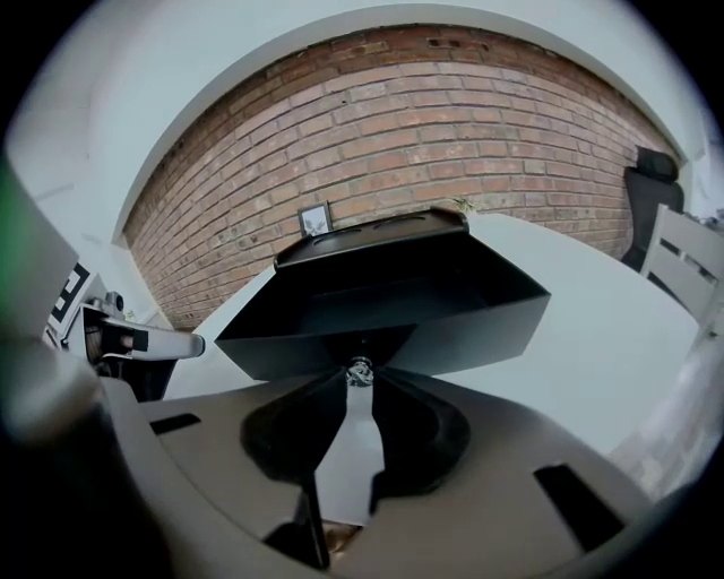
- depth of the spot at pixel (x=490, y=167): 404 mm
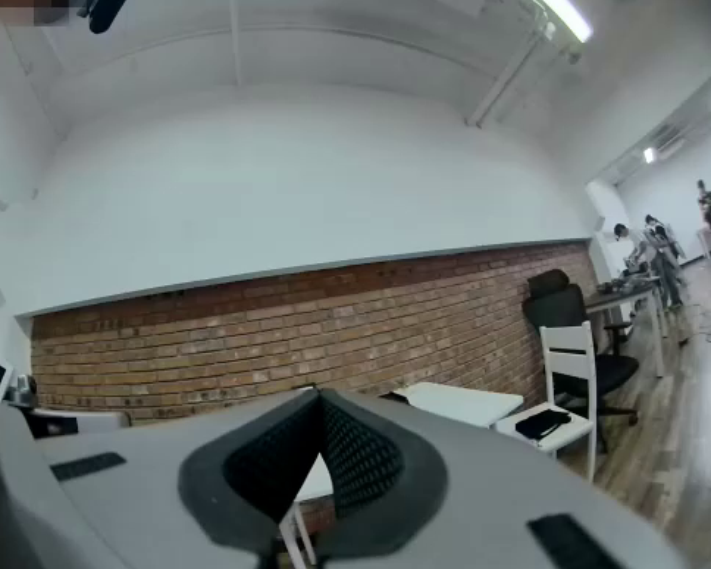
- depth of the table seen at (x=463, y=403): 680 mm
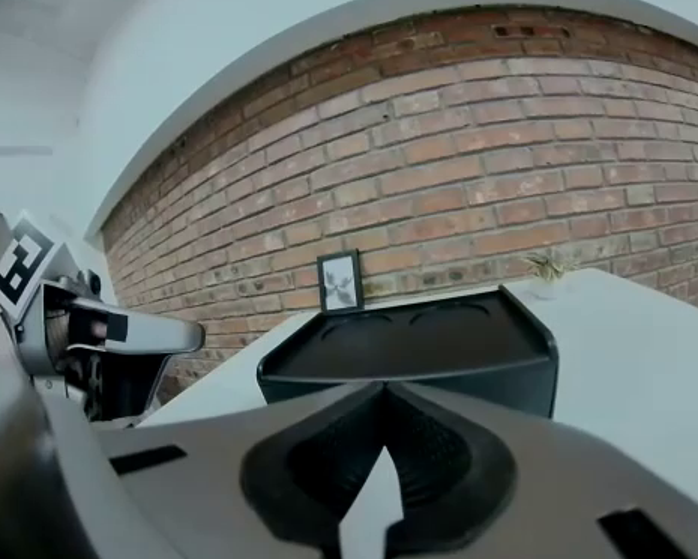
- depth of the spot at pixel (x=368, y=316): 282 mm
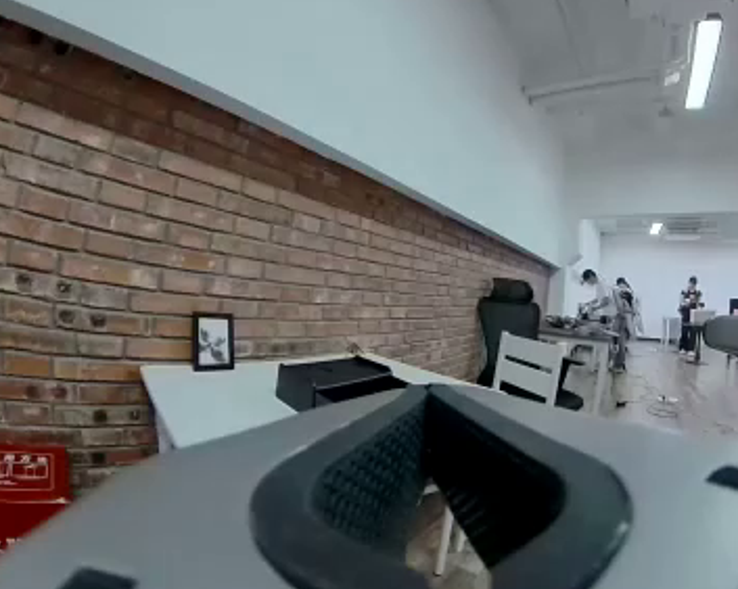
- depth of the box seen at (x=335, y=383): 690 mm
